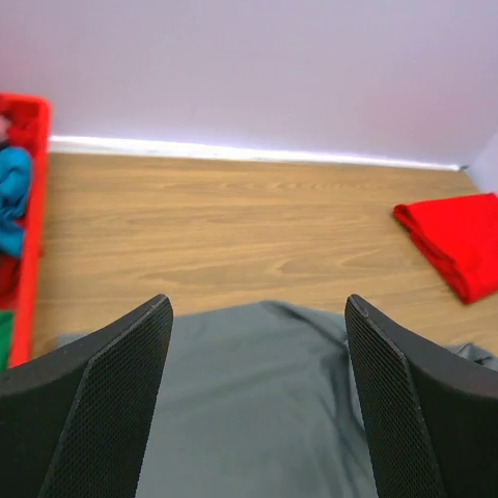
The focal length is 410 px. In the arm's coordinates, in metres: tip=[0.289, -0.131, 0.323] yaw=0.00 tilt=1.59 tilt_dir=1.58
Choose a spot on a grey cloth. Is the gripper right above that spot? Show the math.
Grey cloth: at (255, 417)
Going straight down, the gripper lands at: (167, 486)
Offset right in the image ≈ 0.082 m
Offset up in the image ≈ 0.072 m
Image right, in the arm's axes = (cos(yaw), sin(yaw)) = (cos(0.00), sin(0.00)) = (1.000, 0.000)
Image up, in the arm's axes = (-sin(yaw), cos(yaw)) = (0.000, 1.000)
Move = offset right × image right + offset up × image up = 0.082 × (1.000, 0.000) + 0.072 × (0.000, 1.000) = (0.082, 0.072) m
Goal = tip + move = (0.289, -0.131) + (0.082, 0.072) = (0.371, -0.059) m
Length of the move = √(0.082² + 0.072²) = 0.109 m
Lined up (within 0.02 m)? 0.109 ≥ 0.02, so no
